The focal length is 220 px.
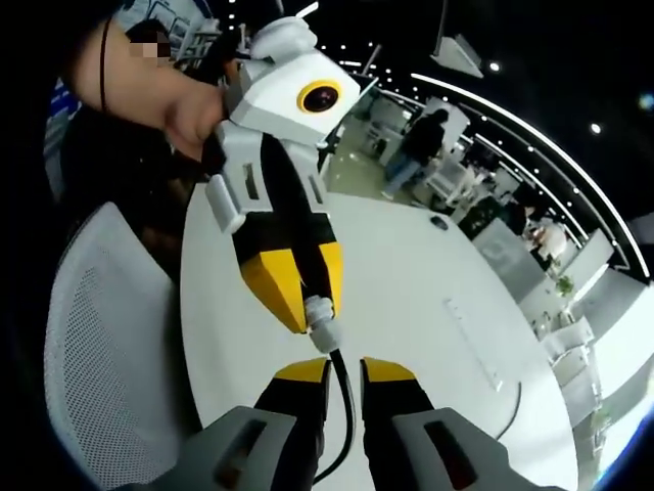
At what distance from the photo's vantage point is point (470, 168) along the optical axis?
2469 mm

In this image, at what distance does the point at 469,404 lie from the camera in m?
0.309

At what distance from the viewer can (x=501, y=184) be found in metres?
3.191

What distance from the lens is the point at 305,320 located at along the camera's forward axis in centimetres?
10.8

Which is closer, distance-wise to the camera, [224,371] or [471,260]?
[224,371]

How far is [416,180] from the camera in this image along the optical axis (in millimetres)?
3323

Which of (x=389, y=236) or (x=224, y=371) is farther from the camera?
(x=389, y=236)

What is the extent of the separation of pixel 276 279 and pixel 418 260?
0.576m

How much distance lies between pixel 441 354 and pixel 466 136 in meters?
5.871

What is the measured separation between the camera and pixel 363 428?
0.762ft

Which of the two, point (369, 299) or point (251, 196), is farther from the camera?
point (369, 299)

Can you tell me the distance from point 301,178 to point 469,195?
3646mm

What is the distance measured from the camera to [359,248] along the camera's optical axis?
0.523 metres

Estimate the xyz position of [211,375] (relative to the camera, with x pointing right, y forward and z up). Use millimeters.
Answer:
(-159, 209, -154)

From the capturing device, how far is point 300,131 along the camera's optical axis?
0.125m

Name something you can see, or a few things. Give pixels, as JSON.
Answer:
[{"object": "cable", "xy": [348, 408]}]

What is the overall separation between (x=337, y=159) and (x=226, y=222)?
3621 millimetres

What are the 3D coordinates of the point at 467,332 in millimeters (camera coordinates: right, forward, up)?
(344, 468, -206)
